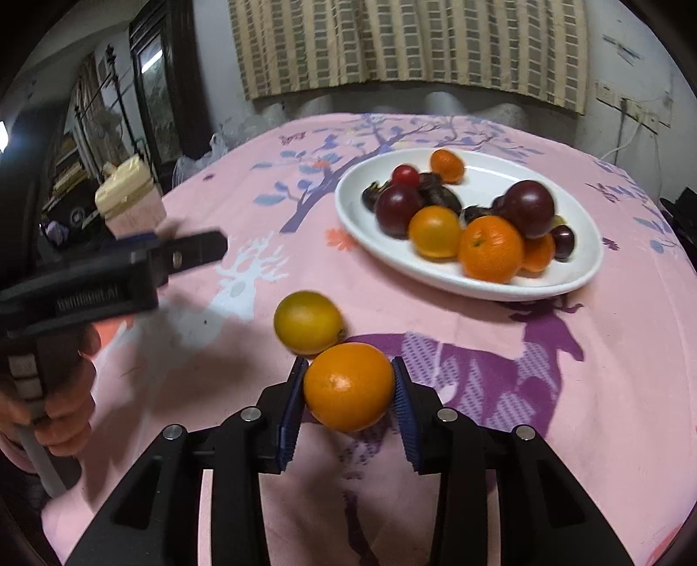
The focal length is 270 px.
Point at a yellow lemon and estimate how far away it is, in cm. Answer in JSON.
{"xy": [308, 322], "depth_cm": 14.3}
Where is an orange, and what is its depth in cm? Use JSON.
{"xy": [349, 385], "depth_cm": 9.4}
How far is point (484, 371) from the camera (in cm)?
13.4
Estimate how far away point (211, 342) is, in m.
0.17
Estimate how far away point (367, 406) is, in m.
0.09
